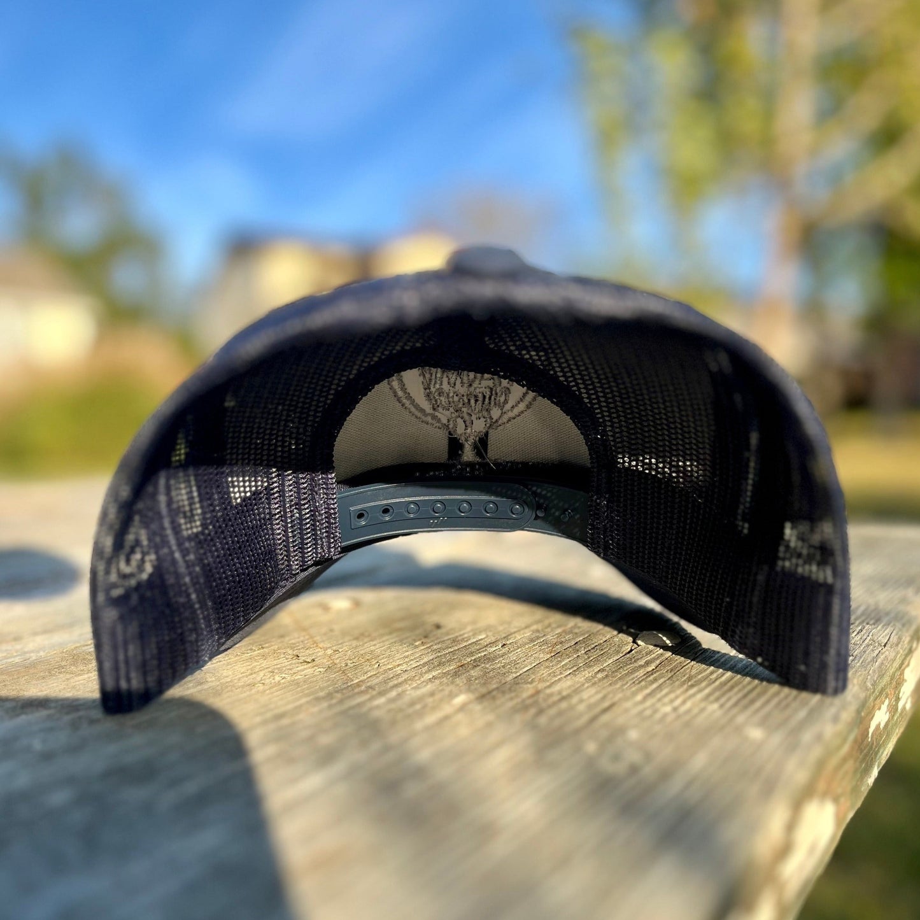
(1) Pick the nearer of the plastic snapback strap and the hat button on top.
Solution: the hat button on top
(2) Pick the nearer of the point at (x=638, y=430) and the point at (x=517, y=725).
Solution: the point at (x=517, y=725)
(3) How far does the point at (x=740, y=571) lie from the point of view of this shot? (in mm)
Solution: 259 mm
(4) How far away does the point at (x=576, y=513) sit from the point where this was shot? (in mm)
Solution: 294 mm
